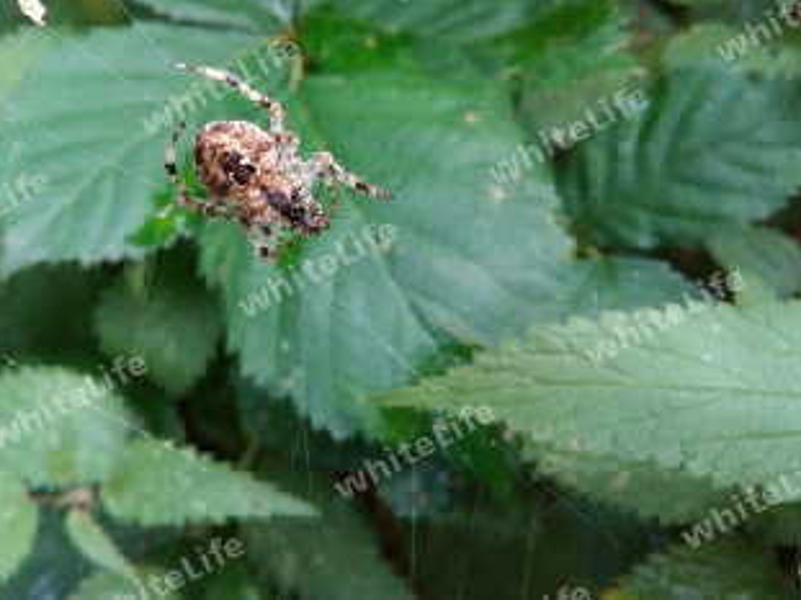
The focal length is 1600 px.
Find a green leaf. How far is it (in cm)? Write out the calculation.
Location: (395, 248)
Opposite edges: (266, 387), (511, 109)
Apparent span = sqrt((511 - 266)^2 + (387 - 109)^2) = 371 px
True span: about 5.3 cm
Distance from the camera = focal length * true span / apparent span = 1600 * 5.3 / 371 = 22.9 cm
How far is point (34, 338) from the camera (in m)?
0.258
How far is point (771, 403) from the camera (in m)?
0.192
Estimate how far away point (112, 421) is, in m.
0.244
